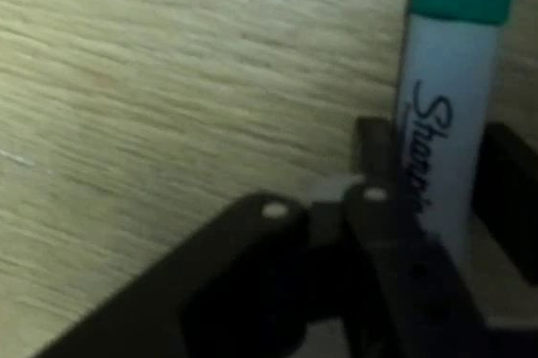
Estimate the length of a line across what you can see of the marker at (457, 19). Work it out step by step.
Physical size ≈ 2.0 cm
Opposite edges: (409, 12), (500, 26)
Size in the image = √((500 - 409)² + (26 - 12)²) = 92 px
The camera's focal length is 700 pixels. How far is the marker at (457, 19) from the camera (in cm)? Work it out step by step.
Distance = focal length × physical size / size in the image = 700 × 2.0 / 92 = 15.2 cm
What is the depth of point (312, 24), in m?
0.17
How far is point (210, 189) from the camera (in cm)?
17.9
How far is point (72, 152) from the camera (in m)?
0.18
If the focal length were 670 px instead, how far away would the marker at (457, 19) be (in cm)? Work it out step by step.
Distance = focal length × physical size / size in the image = 670 × 2.0 / 92 = 14.6 cm
